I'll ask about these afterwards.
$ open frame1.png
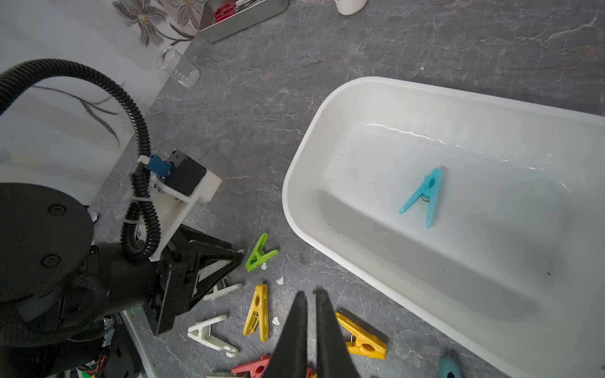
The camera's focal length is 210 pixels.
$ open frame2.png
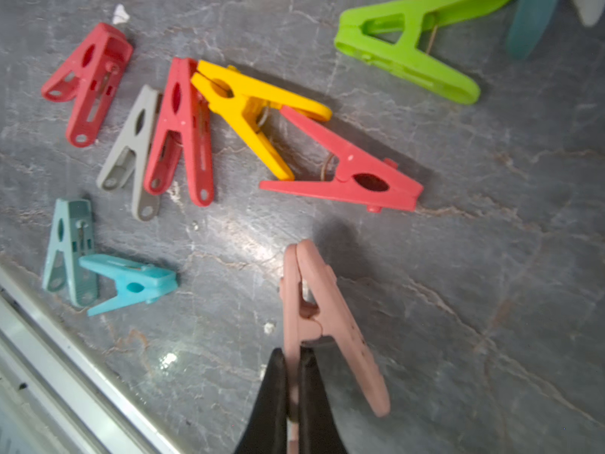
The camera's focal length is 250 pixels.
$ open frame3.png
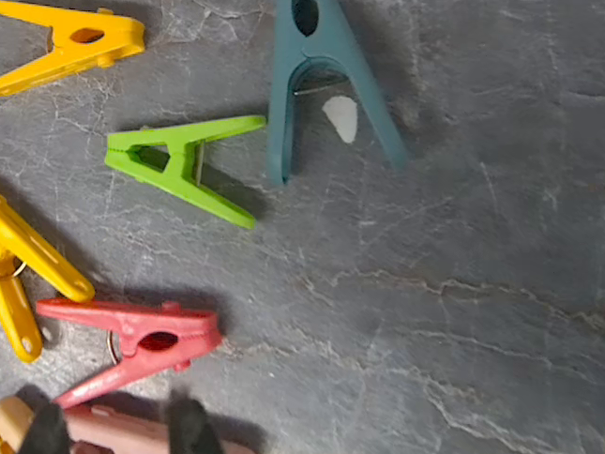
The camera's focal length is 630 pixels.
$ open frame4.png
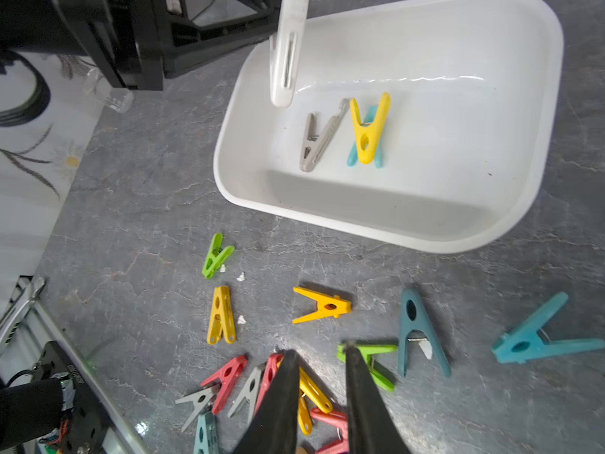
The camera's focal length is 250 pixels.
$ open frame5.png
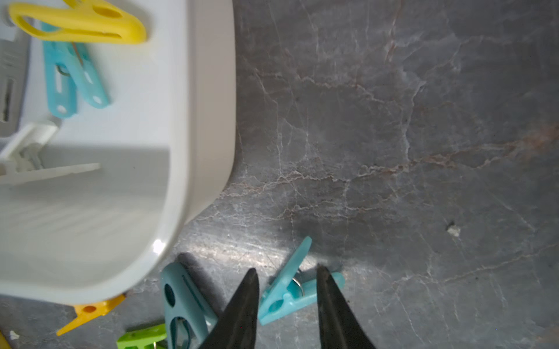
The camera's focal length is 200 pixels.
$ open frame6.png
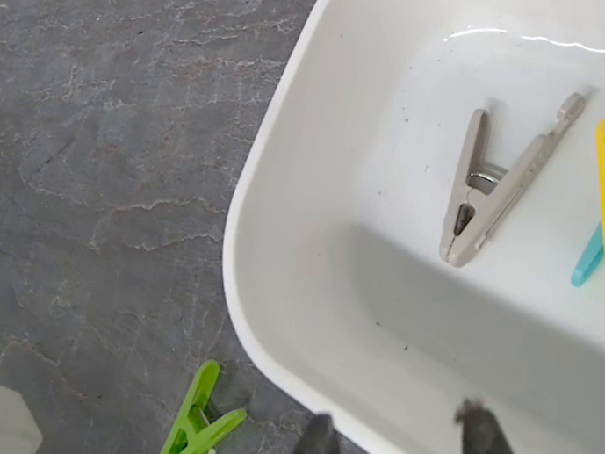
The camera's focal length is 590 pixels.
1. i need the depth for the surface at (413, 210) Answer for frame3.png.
18.6 cm.
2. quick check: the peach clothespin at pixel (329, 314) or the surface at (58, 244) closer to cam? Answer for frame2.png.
The peach clothespin at pixel (329, 314).
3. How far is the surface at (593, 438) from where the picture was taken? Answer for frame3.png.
18.6 cm.
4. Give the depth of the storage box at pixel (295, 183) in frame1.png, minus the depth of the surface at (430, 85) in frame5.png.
12.0 cm.
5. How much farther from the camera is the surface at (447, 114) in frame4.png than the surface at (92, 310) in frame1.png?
4.5 cm.
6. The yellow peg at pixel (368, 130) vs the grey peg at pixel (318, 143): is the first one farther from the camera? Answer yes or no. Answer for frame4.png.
No.
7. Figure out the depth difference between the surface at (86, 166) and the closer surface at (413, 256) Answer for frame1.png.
27.8 cm.
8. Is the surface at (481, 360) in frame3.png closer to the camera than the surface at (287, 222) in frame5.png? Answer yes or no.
No.
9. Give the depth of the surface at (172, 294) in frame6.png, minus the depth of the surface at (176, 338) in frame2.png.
20.1 cm.
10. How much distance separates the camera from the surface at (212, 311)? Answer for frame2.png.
12.0 cm.
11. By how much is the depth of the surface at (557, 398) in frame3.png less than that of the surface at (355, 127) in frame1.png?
7.9 cm.
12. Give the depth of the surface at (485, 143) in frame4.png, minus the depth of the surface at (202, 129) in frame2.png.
8.6 cm.
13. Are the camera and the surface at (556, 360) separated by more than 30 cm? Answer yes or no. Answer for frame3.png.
No.
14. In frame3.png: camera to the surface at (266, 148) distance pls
18.8 cm.
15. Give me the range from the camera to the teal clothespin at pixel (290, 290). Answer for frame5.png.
11.7 cm.
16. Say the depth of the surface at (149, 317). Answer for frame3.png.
18.1 cm.
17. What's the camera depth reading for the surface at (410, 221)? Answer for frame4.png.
20.8 cm.
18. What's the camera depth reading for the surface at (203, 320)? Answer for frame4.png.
30.3 cm.
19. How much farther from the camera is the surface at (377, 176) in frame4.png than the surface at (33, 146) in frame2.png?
8.6 cm.
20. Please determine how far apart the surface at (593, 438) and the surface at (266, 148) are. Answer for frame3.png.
9.6 cm.
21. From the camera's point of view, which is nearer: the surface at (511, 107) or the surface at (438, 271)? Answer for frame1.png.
The surface at (511, 107).
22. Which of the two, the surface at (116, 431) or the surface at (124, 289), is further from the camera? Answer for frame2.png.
The surface at (116, 431).
